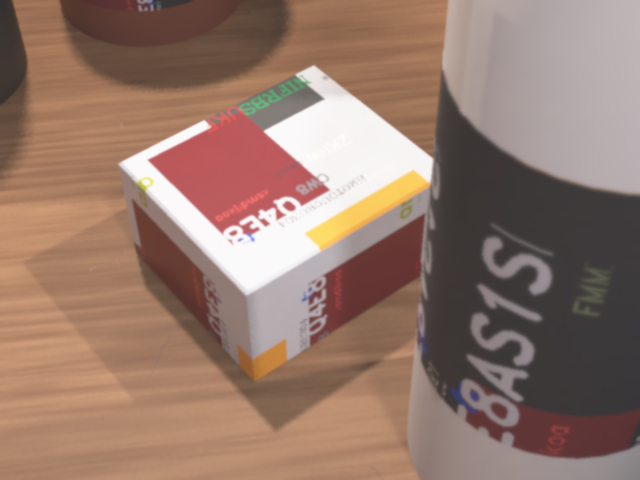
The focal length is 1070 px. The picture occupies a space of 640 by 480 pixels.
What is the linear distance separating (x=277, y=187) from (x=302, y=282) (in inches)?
1.06

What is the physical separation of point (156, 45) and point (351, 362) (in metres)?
0.150

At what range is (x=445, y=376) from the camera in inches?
8.58

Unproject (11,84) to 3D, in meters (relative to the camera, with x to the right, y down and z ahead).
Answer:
(-0.102, -0.051, 0.352)

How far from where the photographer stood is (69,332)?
0.942 feet

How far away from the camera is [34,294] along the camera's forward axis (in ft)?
0.972

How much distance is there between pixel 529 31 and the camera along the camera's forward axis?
0.148m

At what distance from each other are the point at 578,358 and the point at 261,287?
86mm

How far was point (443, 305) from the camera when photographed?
0.206 metres

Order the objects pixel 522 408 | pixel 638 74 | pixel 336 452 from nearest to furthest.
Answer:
pixel 638 74 → pixel 522 408 → pixel 336 452

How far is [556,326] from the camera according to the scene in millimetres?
185

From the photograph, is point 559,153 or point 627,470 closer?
point 559,153

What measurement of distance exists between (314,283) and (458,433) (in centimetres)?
5.8

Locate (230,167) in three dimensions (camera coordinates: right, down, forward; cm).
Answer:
(-2.3, -1.9, 27.7)

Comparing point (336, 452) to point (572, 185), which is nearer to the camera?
point (572, 185)

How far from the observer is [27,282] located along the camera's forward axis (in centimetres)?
29.9

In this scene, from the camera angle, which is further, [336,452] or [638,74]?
[336,452]

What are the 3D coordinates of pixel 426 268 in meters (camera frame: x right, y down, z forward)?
(0.021, 0.006, 0.213)

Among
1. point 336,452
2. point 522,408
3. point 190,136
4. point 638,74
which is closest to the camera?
point 638,74

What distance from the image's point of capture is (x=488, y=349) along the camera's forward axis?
0.655 ft

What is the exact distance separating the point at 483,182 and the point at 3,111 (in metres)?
0.220

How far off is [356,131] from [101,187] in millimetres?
86

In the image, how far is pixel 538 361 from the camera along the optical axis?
0.636ft
